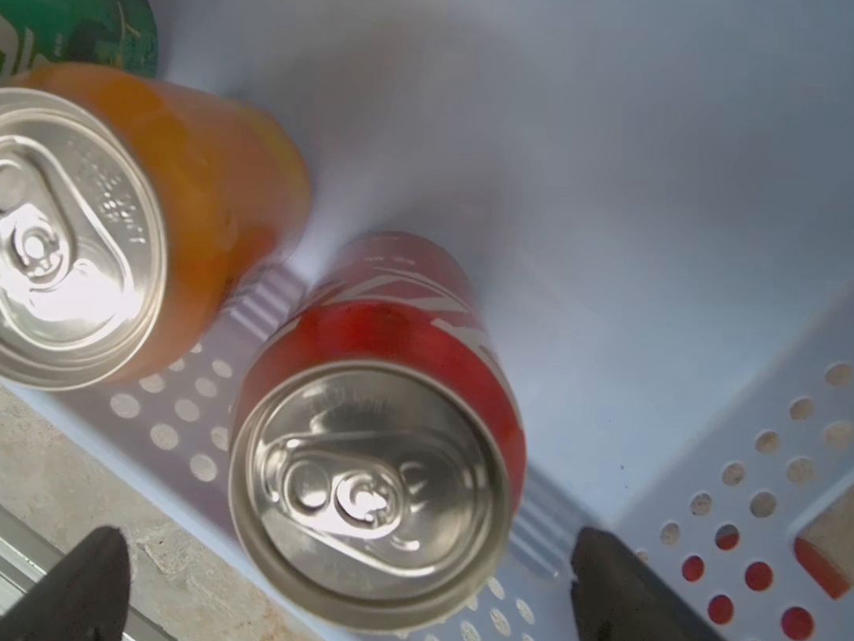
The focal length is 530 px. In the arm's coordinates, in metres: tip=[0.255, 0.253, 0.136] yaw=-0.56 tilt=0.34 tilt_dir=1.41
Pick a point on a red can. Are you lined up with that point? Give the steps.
Red can: at (376, 437)
Going straight down, the gripper lands at: (359, 518)
Offset right in the image ≈ 0.004 m
Offset up in the image ≈ 0.017 m
Image right, in the arm's axes = (cos(yaw), sin(yaw)) = (cos(-0.56), sin(-0.56)) = (0.847, -0.531)
Image up, in the arm's axes = (-sin(yaw), cos(yaw)) = (0.531, 0.847)
Move = offset right * image right + offset up * image up = 0.004 * (0.847, -0.531) + 0.017 * (0.531, 0.847) = (0.012, 0.012) m
Target = tip + move = (0.255, 0.253) + (0.012, 0.012) = (0.267, 0.265) m
Distance to move = sqrt(0.012^2 + 0.012^2) = 0.017 m
Lined up (within 0.02 m)? 0.017 < 0.02, so yes
